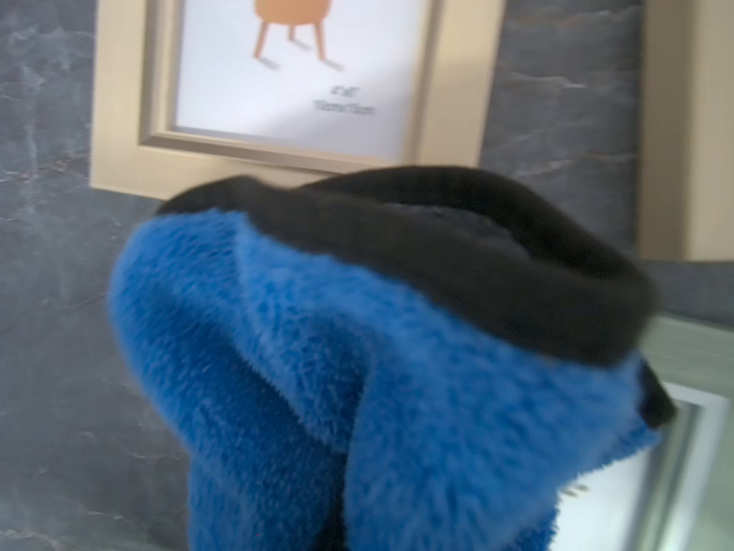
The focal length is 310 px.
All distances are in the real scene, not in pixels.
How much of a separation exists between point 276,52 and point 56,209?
0.137 m

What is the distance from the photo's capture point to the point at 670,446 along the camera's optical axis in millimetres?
101

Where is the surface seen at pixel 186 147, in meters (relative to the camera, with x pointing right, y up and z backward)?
(-0.065, 0.043, -0.116)

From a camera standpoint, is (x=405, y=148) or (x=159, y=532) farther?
(x=159, y=532)

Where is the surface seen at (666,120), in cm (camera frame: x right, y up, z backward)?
(9.0, 4.3, -8.6)

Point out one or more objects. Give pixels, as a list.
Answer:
- cloth (327, 382)

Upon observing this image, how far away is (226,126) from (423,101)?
7.4 cm

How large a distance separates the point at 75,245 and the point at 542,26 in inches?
8.68

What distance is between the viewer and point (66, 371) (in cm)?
16.9

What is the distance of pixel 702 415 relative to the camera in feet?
0.320

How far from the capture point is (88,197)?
0.510ft

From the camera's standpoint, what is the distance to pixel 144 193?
12.1cm

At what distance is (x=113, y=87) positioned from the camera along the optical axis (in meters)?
0.117

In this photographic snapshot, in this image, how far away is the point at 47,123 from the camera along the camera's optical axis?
6.20 inches

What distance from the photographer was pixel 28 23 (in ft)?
0.505

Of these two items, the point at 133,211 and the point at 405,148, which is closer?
the point at 405,148

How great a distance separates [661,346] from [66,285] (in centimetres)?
25.9

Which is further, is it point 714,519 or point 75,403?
point 75,403
